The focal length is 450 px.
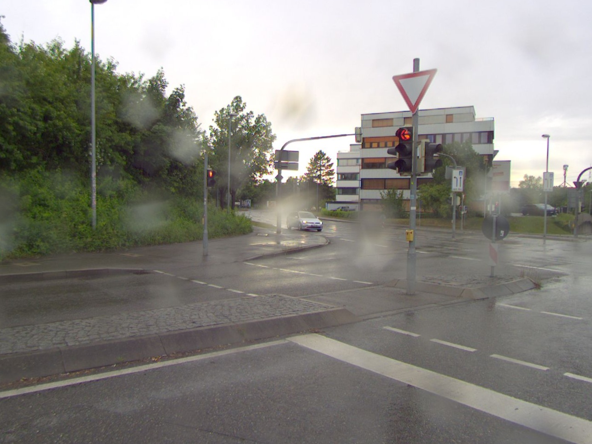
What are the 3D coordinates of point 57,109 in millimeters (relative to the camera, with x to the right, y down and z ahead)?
(-8632, -3899, 15472)

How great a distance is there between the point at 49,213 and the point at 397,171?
10.9 metres

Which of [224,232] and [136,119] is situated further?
[224,232]

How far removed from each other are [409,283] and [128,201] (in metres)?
13.3

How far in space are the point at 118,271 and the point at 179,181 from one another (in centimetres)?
1535

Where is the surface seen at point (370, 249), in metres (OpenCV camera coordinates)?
(2.88, 1.04, 18.47)

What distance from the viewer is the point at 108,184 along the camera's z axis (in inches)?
732

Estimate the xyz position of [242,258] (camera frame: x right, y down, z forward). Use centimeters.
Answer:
(-164, 107, 1366)

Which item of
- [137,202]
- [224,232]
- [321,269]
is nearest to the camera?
[321,269]

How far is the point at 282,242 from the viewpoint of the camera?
55.6 feet

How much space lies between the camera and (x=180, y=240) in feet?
58.7

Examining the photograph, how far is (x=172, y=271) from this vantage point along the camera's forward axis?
10.4 metres

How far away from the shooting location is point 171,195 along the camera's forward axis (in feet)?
76.6

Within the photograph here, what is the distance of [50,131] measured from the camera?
52.6 ft

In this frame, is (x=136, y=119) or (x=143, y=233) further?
(x=136, y=119)

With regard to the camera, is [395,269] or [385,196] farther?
[385,196]

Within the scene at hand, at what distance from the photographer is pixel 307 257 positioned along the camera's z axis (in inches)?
579

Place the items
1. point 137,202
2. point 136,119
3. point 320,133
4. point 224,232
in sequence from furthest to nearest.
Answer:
point 320,133 > point 224,232 > point 136,119 > point 137,202

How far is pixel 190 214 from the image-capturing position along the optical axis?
872 inches

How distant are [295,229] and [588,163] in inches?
1044

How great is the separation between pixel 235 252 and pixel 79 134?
26.6ft

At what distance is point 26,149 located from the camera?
14.9 meters

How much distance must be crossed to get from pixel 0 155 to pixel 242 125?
34710mm
